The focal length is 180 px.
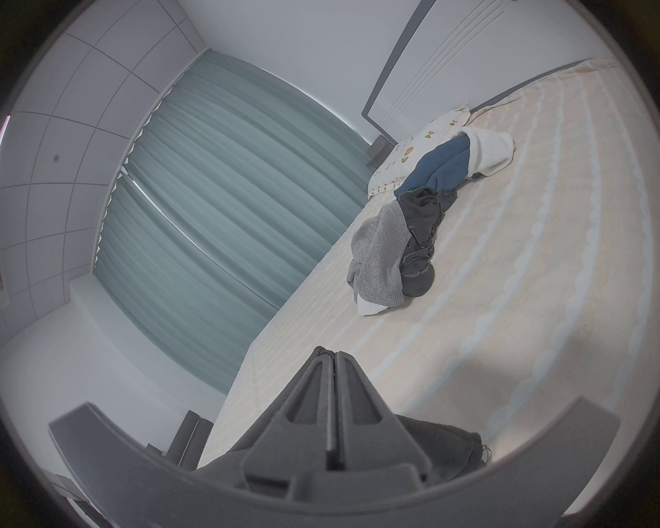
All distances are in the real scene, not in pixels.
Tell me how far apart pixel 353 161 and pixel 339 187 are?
274mm

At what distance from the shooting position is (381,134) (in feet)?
3.821

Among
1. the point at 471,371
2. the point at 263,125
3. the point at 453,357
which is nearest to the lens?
the point at 471,371

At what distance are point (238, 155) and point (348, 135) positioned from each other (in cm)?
97.4

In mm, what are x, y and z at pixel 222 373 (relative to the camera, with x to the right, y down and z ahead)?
(-1311, 1335, 1759)

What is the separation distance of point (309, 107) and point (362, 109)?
505 mm

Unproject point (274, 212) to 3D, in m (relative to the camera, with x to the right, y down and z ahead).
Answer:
(-0.463, -0.429, 1.425)

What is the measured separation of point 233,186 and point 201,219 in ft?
1.391

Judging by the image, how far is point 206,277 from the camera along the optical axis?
148.2cm

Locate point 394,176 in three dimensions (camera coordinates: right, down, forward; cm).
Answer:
(29.6, -40.2, 74.1)

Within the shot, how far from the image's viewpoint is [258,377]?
63.6 cm

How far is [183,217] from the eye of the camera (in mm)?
1333

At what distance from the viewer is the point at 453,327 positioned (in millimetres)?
181

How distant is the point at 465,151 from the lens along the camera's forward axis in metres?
0.262

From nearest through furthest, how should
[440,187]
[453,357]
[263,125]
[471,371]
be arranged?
[471,371]
[453,357]
[440,187]
[263,125]

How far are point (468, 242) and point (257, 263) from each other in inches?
60.13

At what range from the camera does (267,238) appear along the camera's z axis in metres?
1.466

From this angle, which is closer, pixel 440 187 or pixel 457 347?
pixel 457 347

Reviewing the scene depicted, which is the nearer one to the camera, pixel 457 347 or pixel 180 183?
pixel 457 347

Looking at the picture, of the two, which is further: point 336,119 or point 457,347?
point 336,119

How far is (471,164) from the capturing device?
0.265 meters

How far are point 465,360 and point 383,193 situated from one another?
952 mm

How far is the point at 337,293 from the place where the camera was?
573mm
